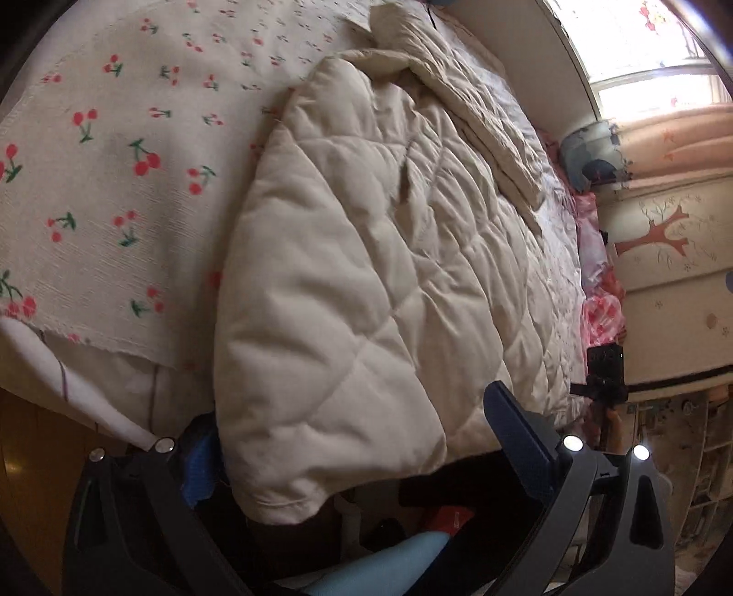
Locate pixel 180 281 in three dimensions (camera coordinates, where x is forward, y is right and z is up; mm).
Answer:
(92, -73, 9)

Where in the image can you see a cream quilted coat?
[367, 238]

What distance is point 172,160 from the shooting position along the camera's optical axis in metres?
0.082

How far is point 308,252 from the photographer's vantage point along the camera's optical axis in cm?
9.1

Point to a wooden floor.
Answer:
(28, 459)

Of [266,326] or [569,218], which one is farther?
[569,218]

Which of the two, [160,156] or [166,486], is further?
[160,156]

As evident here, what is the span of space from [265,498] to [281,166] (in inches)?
4.54

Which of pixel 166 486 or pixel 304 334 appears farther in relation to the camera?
pixel 304 334

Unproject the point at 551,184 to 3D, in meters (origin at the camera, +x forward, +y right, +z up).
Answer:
(0.857, 0.721, 0.474)

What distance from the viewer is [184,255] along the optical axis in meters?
0.093

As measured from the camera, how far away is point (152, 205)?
0.080 metres

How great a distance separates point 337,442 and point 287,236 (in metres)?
0.070

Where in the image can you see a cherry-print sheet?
(106, 192)

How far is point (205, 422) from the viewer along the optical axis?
0.256 feet

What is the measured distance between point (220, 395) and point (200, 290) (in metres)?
0.046

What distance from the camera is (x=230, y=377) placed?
0.074 meters

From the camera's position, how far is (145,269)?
0.080 metres

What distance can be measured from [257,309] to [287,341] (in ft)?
0.043

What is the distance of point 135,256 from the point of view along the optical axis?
0.077m
